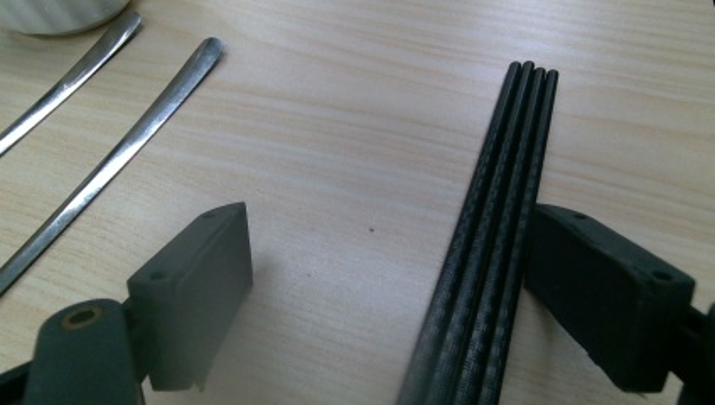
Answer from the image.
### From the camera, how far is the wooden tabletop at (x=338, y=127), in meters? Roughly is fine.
about 0.13 m

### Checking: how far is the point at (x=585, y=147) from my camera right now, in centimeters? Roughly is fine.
about 13 cm

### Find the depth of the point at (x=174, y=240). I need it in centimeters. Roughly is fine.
about 7 cm

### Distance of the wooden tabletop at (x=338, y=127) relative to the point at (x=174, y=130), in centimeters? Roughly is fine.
about 6 cm

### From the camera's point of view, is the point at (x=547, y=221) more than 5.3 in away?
no

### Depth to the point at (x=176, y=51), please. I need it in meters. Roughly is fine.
about 0.15 m

